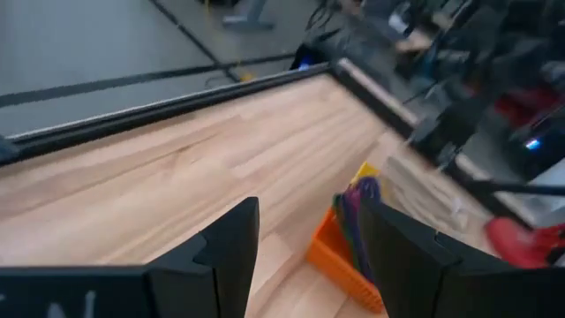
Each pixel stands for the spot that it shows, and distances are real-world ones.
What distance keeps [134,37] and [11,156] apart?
2.072m

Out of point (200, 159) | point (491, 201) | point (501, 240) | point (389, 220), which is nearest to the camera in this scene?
point (389, 220)

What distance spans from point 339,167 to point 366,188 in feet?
0.594

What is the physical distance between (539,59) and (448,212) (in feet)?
0.780

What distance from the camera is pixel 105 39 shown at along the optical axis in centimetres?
187.3

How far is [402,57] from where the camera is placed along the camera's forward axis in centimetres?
226.8

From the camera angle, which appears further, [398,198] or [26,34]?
[26,34]

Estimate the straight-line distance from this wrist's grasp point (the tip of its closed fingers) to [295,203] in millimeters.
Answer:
355

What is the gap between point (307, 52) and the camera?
1.497m

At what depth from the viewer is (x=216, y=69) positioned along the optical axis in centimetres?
228.6

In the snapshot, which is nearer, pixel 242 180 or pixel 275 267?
pixel 275 267

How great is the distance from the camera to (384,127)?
2.541 ft

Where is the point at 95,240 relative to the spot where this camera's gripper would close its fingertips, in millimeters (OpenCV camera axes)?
(-216, 67, 199)

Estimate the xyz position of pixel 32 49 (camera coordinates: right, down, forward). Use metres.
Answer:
(-1.388, -0.618, 1.555)

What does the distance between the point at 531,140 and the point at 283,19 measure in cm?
323.2

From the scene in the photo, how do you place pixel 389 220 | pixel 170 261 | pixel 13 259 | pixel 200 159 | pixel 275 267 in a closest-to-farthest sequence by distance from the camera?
pixel 170 261
pixel 389 220
pixel 13 259
pixel 275 267
pixel 200 159

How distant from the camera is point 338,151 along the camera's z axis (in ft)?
1.976

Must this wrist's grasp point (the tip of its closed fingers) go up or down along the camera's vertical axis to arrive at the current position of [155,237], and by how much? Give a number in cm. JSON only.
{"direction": "down", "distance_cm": 7.1}

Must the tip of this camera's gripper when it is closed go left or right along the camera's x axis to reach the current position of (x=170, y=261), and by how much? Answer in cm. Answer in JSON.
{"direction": "left", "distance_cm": 3.4}

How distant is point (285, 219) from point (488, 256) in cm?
37.8

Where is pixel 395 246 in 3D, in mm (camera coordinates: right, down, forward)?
(30, 23, 77)

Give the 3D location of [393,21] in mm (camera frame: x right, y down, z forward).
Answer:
(846, -1092, 2212)

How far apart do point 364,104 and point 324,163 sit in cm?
33.8

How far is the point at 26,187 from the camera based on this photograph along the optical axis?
0.312 metres

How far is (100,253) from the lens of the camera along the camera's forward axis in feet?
0.997

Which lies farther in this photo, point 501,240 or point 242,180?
point 501,240

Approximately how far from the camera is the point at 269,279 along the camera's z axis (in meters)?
0.363
